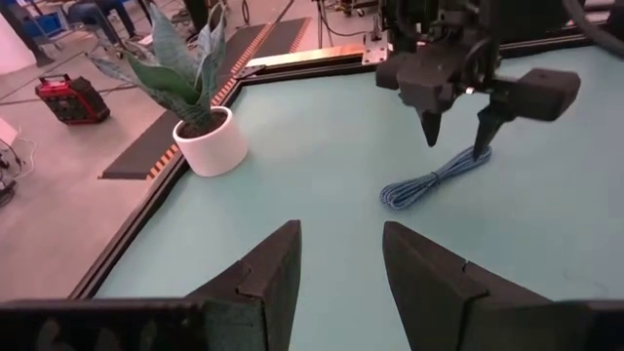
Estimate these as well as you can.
<question>What's the forward offset of the potted plant from the fingertips along the tool axis? Give it in inches.</question>
<answer>13.0 inches.</answer>
<question>For the potted plant, what's the left/right correction for the gripper? Give it in inches.</question>
<answer>7.6 inches to the left.</answer>
